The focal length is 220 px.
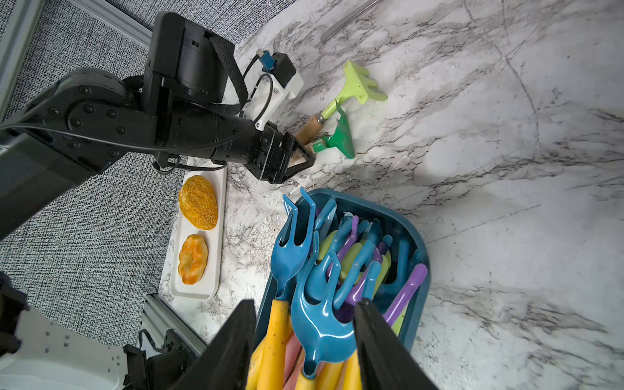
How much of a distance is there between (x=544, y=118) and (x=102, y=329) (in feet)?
3.313

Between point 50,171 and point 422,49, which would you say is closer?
point 50,171

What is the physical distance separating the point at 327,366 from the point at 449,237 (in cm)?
17.8

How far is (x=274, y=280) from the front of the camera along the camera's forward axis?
0.276 m

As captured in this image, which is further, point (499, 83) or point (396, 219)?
point (499, 83)

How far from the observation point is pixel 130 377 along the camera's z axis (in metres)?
0.394

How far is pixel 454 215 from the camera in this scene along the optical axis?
0.226 m

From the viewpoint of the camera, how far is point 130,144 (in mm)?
189

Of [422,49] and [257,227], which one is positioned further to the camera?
[257,227]

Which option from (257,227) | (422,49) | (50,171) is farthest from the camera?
(257,227)

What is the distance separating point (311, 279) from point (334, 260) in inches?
1.38

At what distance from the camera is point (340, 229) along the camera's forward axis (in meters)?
0.225

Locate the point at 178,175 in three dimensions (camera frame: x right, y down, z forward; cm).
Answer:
(-44.8, -4.7, 78.2)

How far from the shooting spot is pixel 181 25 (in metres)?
0.187

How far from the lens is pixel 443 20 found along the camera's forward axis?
27.4 centimetres

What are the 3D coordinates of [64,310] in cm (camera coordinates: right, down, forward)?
(-63.2, 30.1, 57.7)

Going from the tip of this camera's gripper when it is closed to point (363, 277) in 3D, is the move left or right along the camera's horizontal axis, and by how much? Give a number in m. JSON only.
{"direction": "right", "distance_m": 0.054}

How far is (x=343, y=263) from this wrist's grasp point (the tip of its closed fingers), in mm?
127

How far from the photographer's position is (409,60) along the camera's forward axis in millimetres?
293

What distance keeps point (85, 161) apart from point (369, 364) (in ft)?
0.816

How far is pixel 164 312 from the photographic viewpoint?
59.9 cm

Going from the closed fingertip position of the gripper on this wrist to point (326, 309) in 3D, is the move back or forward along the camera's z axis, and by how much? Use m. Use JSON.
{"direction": "forward", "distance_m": 0.112}

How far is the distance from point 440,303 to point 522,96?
0.204m

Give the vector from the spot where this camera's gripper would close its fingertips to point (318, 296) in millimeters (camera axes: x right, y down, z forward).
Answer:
(14, 50, 123)

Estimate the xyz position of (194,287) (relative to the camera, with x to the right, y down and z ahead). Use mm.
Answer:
(-260, 218, 518)

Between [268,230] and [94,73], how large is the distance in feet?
0.963

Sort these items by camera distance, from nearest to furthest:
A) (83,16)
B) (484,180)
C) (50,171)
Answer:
(50,171), (484,180), (83,16)
